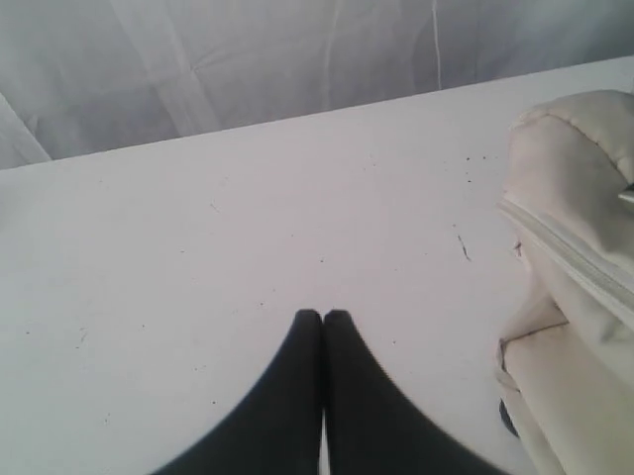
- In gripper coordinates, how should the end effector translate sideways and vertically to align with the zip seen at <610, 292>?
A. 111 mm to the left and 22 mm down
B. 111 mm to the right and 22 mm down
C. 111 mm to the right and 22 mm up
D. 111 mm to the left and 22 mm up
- B. 111 mm to the right and 22 mm down
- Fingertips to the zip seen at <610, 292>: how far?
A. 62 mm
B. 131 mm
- B. 131 mm
